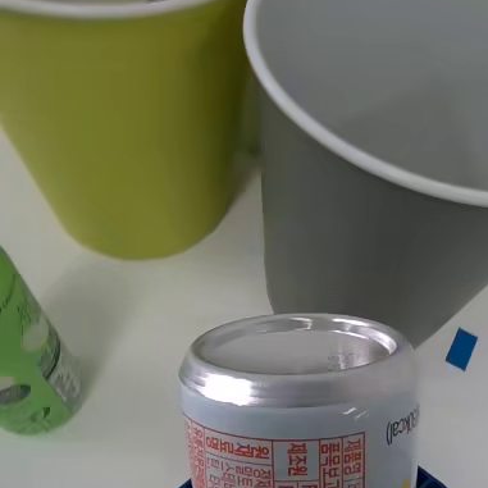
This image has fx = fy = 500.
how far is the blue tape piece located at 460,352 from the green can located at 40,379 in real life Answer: 320 mm
